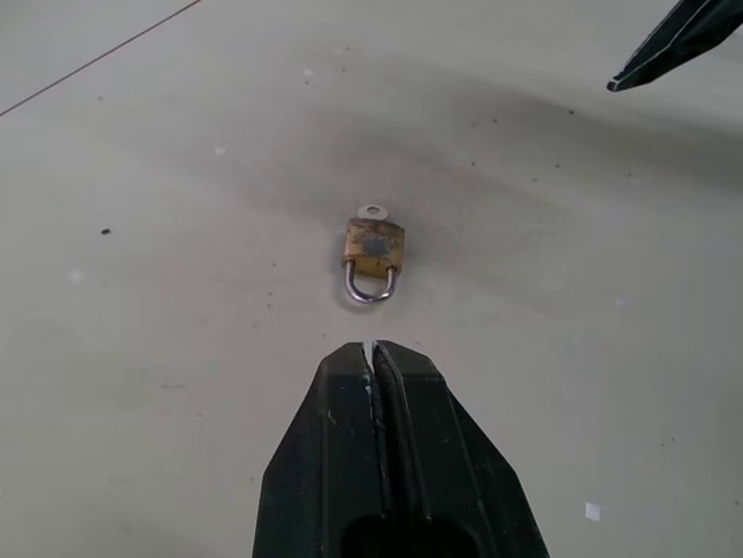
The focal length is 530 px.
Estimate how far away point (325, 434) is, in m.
0.069
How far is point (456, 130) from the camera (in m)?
0.268
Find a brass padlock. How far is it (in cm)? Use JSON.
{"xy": [374, 250], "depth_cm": 19.8}
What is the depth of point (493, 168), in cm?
25.1
